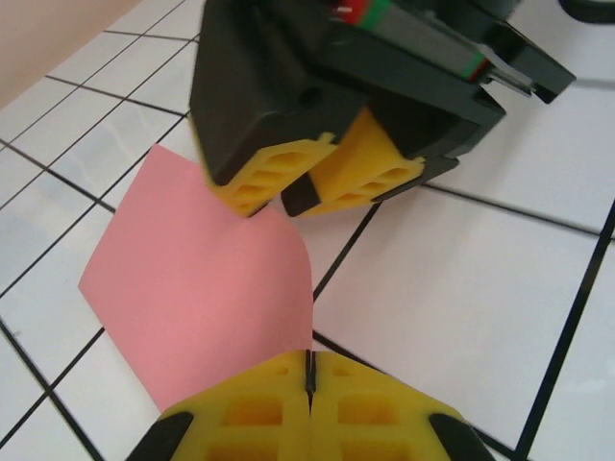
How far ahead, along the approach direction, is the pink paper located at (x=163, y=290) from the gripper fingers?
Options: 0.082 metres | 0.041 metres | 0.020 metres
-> 0.082 metres
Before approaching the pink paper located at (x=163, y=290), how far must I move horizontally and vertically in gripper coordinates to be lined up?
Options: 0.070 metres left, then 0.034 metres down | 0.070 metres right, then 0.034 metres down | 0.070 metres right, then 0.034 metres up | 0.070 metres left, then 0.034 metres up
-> 0.070 metres left, then 0.034 metres down
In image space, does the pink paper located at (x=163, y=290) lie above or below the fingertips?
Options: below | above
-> above
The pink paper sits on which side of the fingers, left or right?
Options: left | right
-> left
